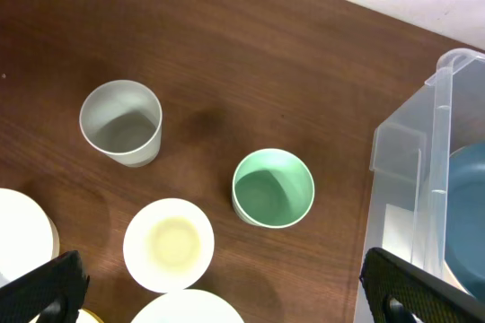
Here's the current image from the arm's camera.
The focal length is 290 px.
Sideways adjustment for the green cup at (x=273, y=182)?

Looks like 2.2 inches right.

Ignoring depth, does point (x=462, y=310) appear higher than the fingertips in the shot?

No.

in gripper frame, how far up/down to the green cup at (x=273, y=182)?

Shift 4.0 inches down.

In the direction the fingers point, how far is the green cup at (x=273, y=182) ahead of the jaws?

It's 9.1 inches.

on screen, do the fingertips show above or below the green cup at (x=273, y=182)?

In the image, the fingertips are below the green cup at (x=273, y=182).

